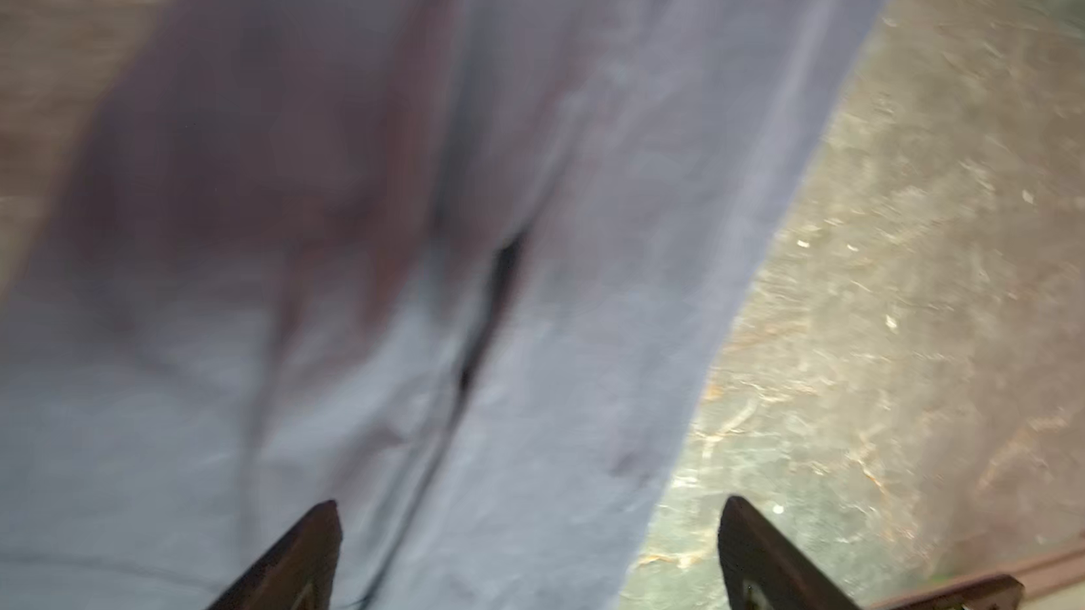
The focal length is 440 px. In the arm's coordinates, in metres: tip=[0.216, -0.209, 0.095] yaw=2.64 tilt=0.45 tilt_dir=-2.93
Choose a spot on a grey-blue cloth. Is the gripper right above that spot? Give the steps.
Grey-blue cloth: at (383, 281)
Spot straight below the gripper: (449, 371)
Error right in the picture: about -0.023 m
Error up in the picture: about 0.035 m
Picture right, in the arm's axes = (cos(yaw), sin(yaw)) = (cos(2.64), sin(2.64)) = (-0.877, 0.481)
Picture up, in the arm's axes = (-sin(yaw), cos(yaw)) = (-0.481, -0.877)
Move = error right * picture right + error up * picture up = -0.023 * (-0.877, 0.481) + 0.035 * (-0.481, -0.877) = (0.003, -0.042) m
Target = tip + move = (0.216, -0.209) + (0.003, -0.042) = (0.219, -0.251) m
Distance to move = sqrt(0.003^2 + (-0.042)^2) = 0.042 m
Lined up (within 0.02 m)? 0.042 >= 0.02, so no
